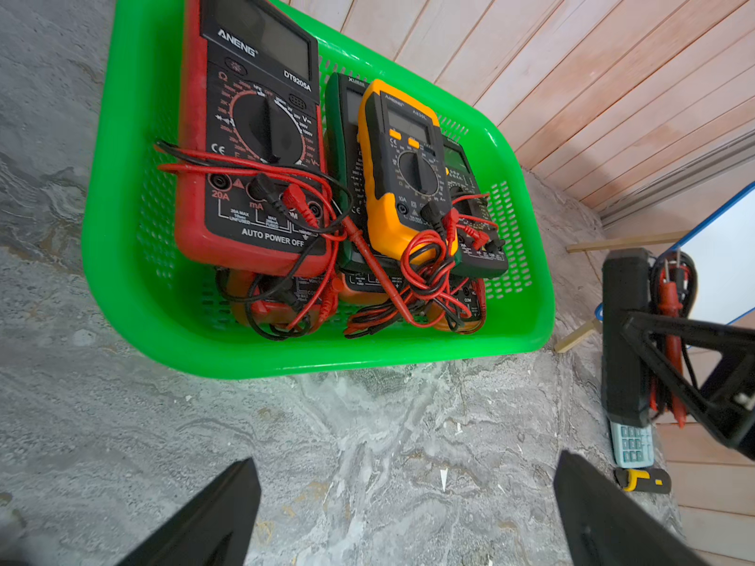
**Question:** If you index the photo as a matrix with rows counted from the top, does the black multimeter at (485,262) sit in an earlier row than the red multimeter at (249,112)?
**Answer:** no

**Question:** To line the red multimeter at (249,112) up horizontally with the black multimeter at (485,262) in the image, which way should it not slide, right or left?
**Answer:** left

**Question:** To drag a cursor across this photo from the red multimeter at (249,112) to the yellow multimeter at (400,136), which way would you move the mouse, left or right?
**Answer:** right

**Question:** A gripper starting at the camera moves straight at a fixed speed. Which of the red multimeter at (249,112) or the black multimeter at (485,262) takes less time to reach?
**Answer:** the red multimeter

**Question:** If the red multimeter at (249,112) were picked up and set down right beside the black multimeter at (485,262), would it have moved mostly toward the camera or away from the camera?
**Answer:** away from the camera

